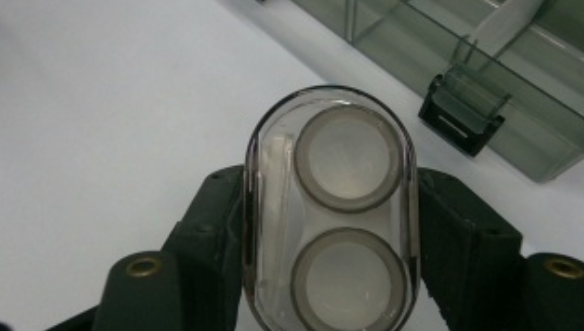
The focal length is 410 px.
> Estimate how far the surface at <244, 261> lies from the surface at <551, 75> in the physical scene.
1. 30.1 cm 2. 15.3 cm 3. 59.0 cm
2
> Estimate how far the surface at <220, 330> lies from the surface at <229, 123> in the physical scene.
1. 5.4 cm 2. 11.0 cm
2
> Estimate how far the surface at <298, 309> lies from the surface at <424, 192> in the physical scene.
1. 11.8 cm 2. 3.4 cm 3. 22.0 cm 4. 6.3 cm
2
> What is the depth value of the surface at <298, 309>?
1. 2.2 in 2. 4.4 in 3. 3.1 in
3
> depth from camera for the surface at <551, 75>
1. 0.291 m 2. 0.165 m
2
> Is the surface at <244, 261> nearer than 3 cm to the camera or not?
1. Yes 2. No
2
